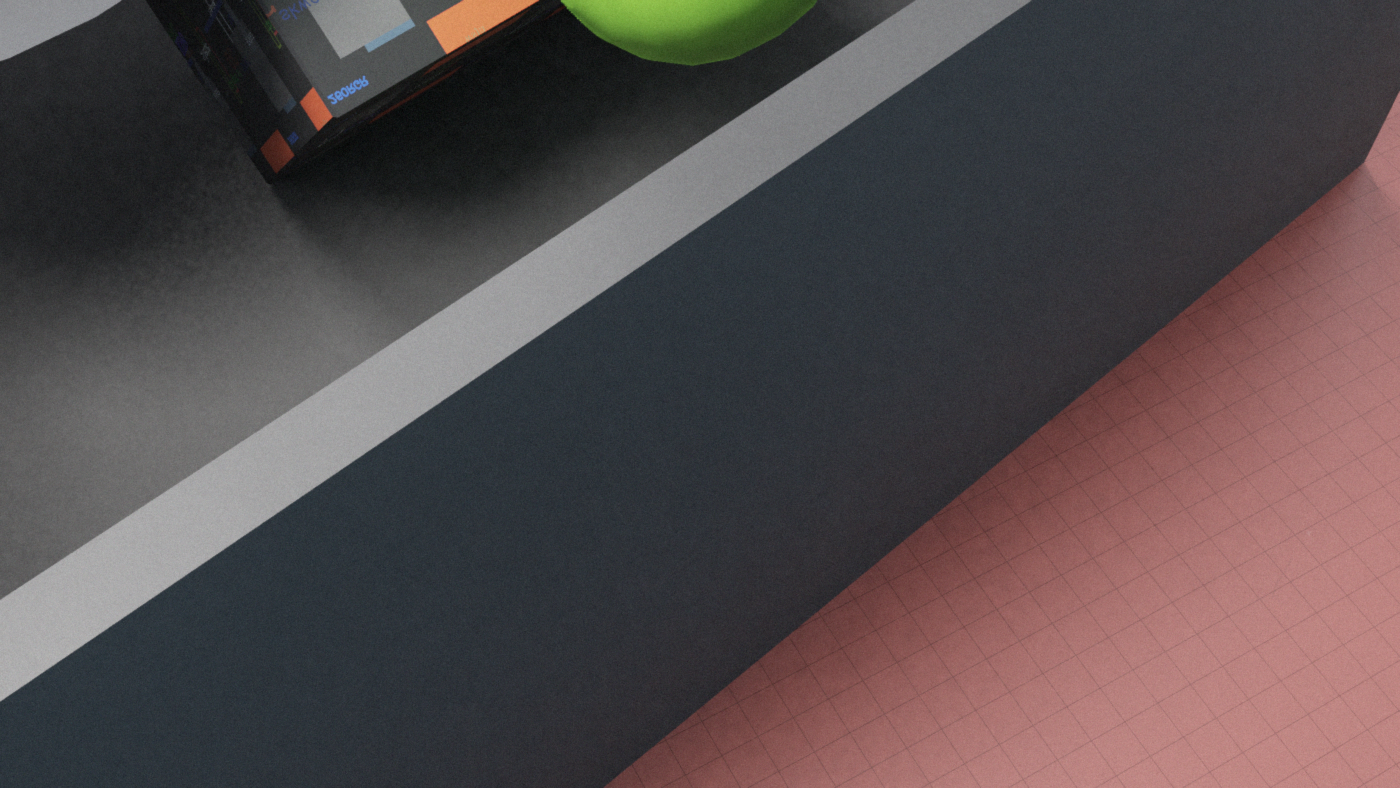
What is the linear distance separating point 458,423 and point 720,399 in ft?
0.204

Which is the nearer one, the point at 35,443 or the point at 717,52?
the point at 717,52

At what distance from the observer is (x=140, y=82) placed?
47.1 centimetres

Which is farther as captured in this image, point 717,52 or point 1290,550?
point 1290,550

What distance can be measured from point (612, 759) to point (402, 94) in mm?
182

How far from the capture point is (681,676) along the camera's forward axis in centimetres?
34.1

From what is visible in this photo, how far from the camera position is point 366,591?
226 millimetres

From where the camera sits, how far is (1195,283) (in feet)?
1.359

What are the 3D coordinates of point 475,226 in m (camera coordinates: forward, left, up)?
(0.439, 0.062, 0.046)

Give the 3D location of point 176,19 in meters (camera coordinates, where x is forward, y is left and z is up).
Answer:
(0.421, 0.139, 0.099)

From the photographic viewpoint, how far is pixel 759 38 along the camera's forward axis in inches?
13.72

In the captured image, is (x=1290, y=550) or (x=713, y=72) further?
(x=713, y=72)

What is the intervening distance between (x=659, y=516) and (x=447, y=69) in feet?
0.633

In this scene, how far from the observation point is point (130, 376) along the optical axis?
41.3 cm

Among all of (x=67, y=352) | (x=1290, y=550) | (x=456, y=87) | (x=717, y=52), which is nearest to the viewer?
(x=717, y=52)

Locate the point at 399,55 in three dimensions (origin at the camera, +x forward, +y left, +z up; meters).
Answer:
(0.365, 0.069, 0.078)

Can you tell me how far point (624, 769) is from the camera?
355mm

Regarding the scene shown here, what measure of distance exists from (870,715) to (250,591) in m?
0.190

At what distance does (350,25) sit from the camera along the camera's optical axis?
361mm

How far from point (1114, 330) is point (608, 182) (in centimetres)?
14.6

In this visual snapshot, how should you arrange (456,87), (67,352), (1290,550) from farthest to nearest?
(456,87), (67,352), (1290,550)

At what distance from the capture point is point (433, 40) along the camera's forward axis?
1.208 ft

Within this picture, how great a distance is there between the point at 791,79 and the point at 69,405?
0.723 feet
